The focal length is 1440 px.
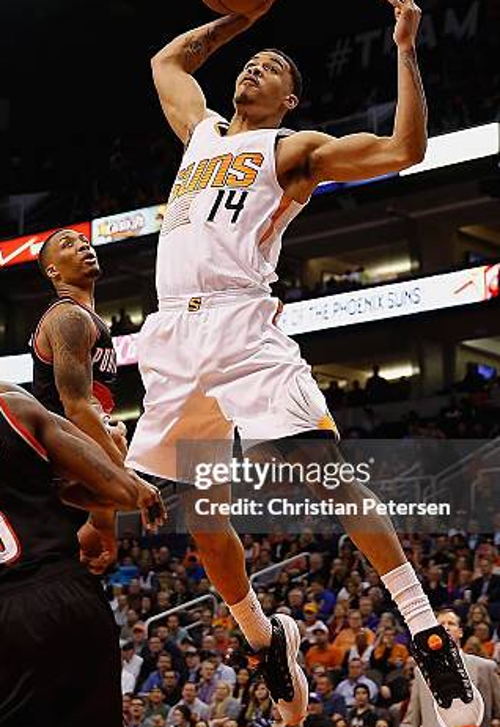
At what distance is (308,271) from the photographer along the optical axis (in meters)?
24.0

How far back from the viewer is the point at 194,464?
4.97 metres

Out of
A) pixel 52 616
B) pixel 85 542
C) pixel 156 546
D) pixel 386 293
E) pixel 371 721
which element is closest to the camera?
pixel 52 616

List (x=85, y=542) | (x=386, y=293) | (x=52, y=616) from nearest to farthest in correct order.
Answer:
(x=52, y=616)
(x=85, y=542)
(x=386, y=293)

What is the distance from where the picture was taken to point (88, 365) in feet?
15.9

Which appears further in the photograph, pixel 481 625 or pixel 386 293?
pixel 386 293

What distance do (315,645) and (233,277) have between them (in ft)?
22.5

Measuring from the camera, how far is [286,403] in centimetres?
463

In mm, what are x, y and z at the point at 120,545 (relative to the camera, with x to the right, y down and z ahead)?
(-1523, 2131, 16958)

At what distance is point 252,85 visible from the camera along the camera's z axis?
5089 millimetres

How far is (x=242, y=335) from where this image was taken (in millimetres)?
4777

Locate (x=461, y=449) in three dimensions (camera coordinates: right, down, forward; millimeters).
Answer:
(2316, 938, 15820)

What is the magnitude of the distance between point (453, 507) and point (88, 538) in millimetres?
10438

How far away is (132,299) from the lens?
24.9 m

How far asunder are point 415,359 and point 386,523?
60.7 ft

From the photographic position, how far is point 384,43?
824 inches

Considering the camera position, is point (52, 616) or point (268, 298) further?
point (268, 298)

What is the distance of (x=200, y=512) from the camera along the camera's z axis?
15.9ft

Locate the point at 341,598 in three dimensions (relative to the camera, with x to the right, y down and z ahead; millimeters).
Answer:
(778, 1987, 12242)

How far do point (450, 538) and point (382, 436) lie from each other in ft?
17.5

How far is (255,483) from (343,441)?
4065 millimetres

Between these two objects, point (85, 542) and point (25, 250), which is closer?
point (85, 542)

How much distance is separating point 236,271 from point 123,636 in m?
9.39
